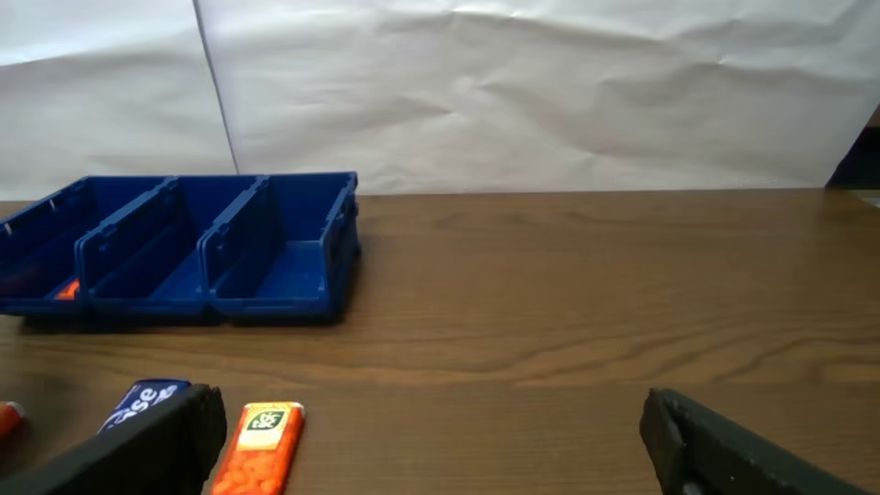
Question: Should a planner that only sees the left half of the picture be able to grasp the orange box near (261, 440)?
Answer: yes

Question: Which direction of camera yaw, left or right, would take the tray near (206, 248) farther from the middle of the image?
Answer: right

